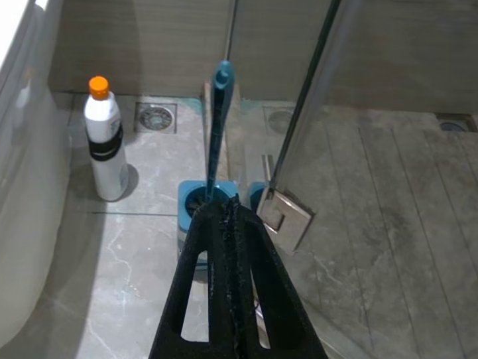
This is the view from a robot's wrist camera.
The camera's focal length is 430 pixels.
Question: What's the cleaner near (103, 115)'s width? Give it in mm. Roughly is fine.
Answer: 55 mm

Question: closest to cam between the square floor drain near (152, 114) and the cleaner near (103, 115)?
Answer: the cleaner

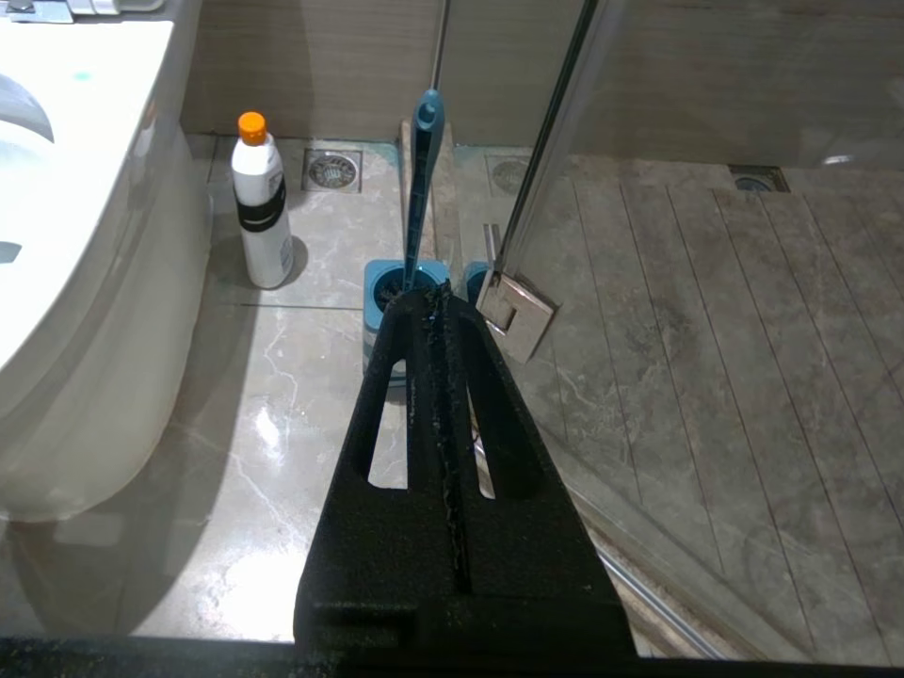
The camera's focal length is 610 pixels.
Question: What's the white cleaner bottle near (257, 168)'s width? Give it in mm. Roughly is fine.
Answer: 58 mm

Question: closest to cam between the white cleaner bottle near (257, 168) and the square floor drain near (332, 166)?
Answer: the white cleaner bottle

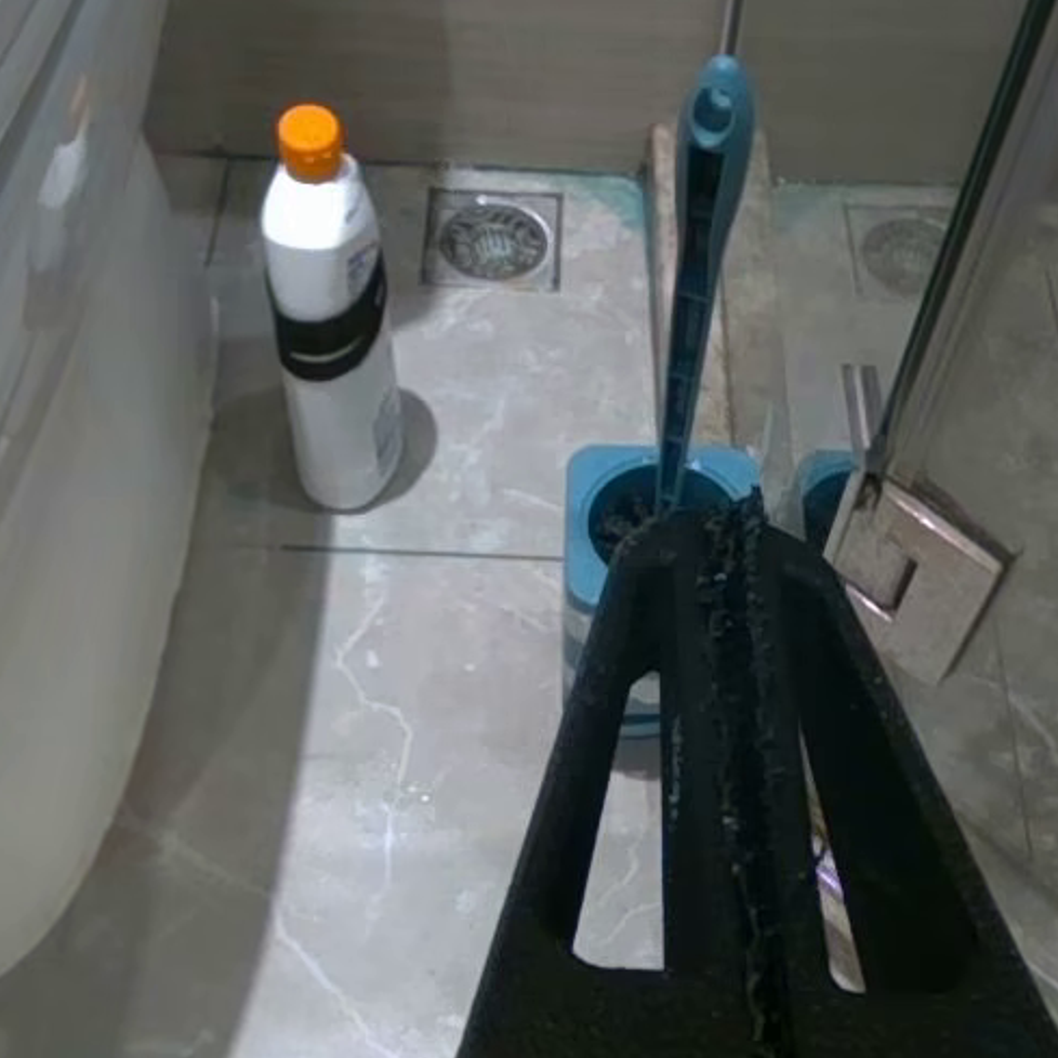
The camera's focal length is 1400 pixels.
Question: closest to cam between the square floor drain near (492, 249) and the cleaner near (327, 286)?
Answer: the cleaner

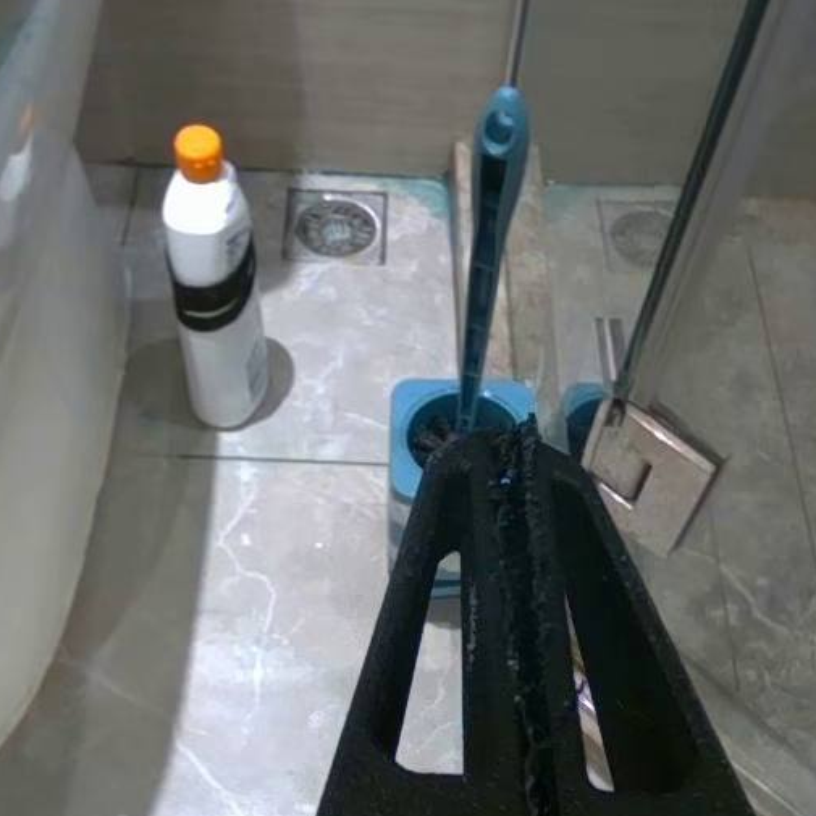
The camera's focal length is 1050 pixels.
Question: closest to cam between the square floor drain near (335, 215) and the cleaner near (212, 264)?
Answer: the cleaner

